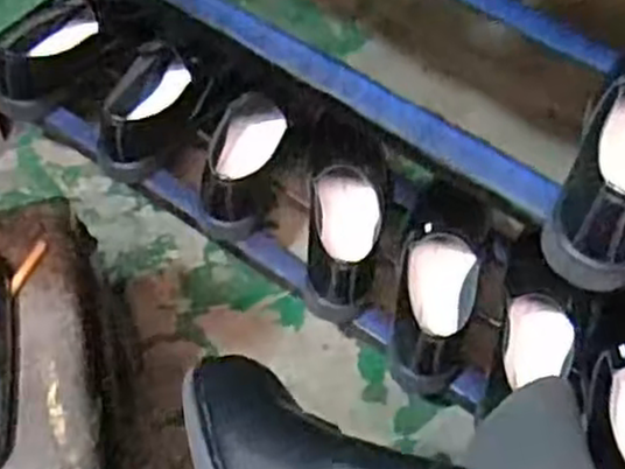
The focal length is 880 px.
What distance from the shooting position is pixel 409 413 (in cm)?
95.8

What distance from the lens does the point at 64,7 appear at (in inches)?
40.95

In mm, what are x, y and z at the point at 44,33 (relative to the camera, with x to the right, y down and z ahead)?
(-309, -233, 1022)

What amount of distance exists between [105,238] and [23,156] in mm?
166

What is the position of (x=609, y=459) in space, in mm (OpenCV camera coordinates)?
(282, 213, 826)

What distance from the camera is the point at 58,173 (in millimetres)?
1119

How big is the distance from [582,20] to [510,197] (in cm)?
81.5

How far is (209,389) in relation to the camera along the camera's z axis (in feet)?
1.477

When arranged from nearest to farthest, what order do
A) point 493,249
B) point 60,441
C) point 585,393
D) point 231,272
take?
1. point 60,441
2. point 585,393
3. point 493,249
4. point 231,272

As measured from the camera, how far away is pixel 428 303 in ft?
2.963

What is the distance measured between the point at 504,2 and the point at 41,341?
478 mm

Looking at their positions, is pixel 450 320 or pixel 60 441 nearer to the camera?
pixel 60 441

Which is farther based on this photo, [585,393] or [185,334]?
[185,334]

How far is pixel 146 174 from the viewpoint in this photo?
988 mm

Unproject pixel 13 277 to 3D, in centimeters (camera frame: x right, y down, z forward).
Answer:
(-23.8, 3.4, 70.8)

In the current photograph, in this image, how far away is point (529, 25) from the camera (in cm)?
74.9

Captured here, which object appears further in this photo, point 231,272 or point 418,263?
point 231,272

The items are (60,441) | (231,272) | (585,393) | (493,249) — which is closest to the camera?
(60,441)

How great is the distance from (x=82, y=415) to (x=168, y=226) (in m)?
0.439

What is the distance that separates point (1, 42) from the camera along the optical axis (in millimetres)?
996

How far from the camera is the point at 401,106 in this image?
2.251 ft

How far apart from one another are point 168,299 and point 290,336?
0.145 metres

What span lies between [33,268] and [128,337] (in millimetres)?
279
